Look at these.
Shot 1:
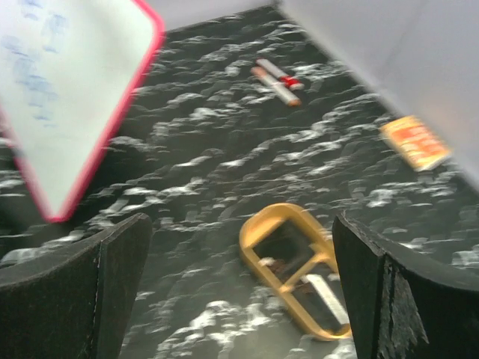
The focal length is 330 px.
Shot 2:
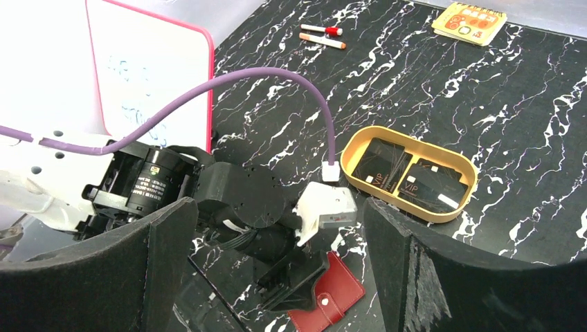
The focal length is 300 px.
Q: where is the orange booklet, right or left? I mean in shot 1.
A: Right.
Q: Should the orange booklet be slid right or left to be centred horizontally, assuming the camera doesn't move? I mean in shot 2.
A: Left.
